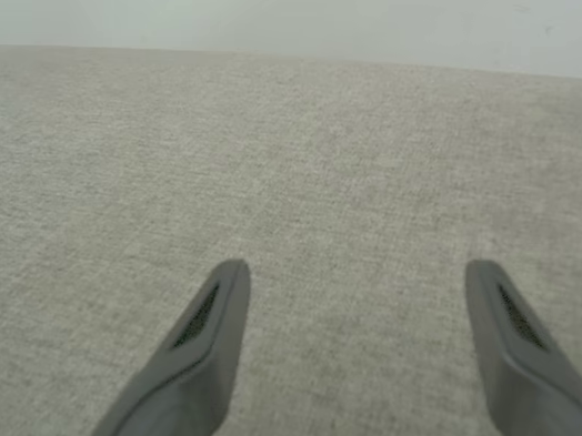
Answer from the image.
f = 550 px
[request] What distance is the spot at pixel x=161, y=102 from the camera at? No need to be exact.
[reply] 25 centimetres
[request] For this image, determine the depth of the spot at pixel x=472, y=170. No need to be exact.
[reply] 17 centimetres
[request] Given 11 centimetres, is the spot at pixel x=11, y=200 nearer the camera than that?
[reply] No
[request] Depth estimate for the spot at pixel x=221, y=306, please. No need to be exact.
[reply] 9 centimetres
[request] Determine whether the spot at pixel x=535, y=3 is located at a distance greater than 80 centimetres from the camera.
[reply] No
